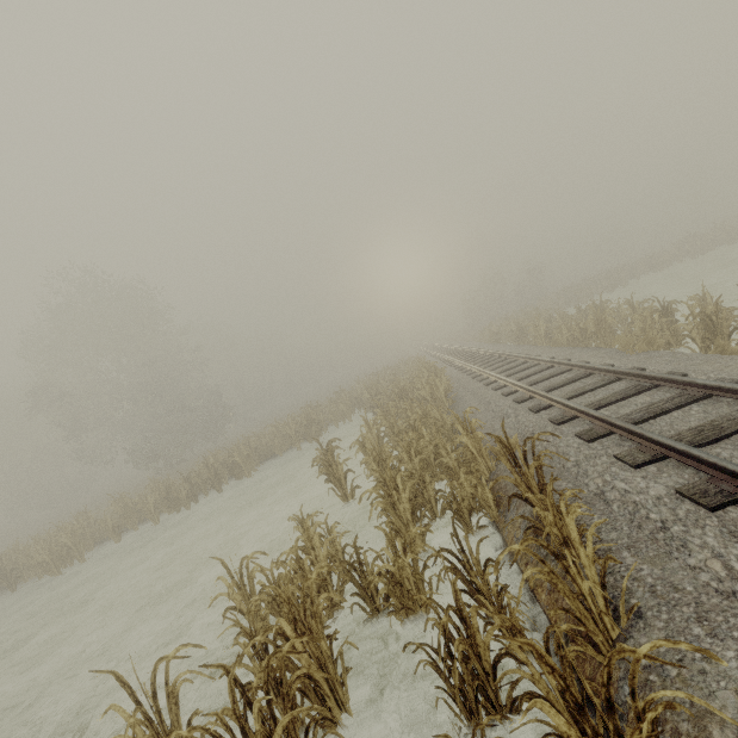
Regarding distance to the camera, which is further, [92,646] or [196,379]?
[196,379]

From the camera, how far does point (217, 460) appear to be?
65.4 ft

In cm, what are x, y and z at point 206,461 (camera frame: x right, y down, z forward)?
(-786, 455, 1844)

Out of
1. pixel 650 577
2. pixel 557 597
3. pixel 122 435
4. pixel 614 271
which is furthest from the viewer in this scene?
pixel 122 435

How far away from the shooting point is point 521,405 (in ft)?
31.3

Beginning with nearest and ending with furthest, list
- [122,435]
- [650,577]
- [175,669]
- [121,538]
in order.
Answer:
[650,577]
[175,669]
[121,538]
[122,435]

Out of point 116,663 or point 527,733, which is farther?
point 116,663

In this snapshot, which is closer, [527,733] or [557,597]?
[527,733]

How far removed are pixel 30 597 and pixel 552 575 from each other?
20148mm

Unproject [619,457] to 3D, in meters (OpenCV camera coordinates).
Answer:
(3.46, 1.23, 5.24)

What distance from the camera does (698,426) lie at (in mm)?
5172

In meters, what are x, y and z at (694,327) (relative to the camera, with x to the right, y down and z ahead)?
(8.04, -1.01, 9.44)

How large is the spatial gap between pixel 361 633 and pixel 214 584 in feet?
17.5

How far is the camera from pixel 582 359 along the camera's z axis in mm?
11465

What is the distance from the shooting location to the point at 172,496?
18.3 meters

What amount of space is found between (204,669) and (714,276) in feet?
97.6

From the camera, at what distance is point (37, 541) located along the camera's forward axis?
17022 mm

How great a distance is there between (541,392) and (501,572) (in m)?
4.85

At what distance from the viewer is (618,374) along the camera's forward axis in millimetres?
8467

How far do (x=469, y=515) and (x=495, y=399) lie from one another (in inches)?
218

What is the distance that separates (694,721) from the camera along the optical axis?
93.9 inches
